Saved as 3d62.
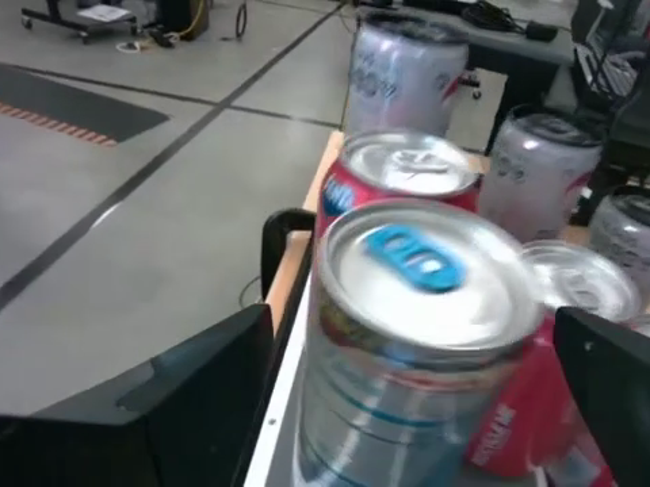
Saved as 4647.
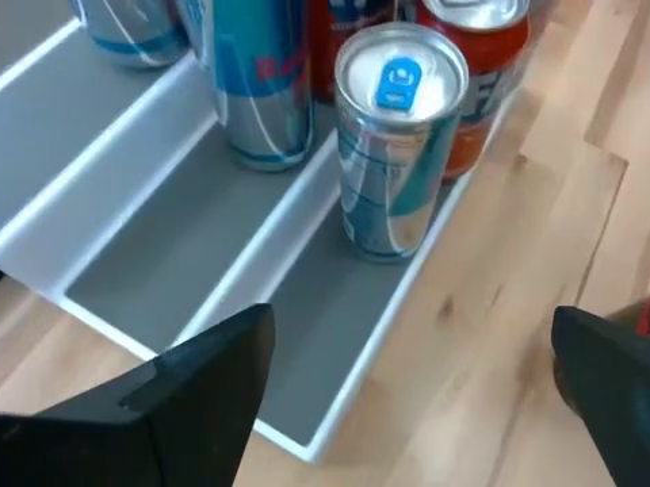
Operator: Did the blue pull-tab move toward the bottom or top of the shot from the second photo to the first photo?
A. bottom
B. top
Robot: A.
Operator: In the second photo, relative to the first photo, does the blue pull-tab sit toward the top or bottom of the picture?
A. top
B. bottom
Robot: A.
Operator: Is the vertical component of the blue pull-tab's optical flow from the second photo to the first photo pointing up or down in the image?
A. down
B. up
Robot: A.
